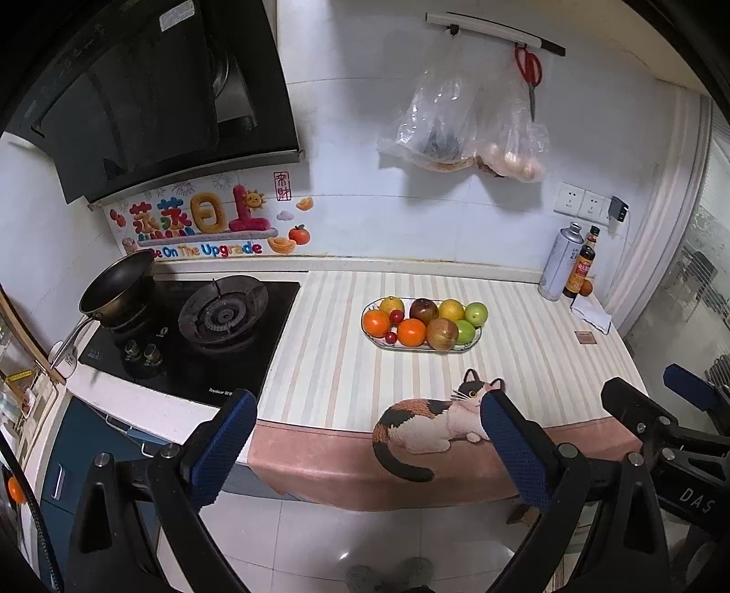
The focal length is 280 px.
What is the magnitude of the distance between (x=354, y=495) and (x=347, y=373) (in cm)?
25.2

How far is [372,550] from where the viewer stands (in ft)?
2.649

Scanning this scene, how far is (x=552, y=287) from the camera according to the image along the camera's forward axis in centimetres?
69.5

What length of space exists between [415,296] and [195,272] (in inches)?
28.46

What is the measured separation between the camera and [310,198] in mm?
668

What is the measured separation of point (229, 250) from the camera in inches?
31.06

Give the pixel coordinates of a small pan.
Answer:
[119,287]

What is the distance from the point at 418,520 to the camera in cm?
90.2

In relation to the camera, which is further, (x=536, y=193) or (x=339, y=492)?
(x=536, y=193)

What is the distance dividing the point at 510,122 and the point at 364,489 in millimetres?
757

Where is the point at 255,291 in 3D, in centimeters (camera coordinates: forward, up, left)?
(66.5, 4.7, 28.1)

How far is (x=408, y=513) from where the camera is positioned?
0.925 m

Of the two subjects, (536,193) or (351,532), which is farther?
(351,532)

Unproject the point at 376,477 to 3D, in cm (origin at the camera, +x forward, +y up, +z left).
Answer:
(40.2, -27.7, -1.5)

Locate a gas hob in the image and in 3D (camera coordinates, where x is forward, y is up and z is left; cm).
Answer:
[219,319], at (63.6, -2.4, 37.2)

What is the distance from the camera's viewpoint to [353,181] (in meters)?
0.631

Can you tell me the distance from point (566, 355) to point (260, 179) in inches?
35.60

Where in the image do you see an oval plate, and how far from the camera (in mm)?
[469,345], 578 mm

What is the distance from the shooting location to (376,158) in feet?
1.919

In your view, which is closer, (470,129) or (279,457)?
(279,457)
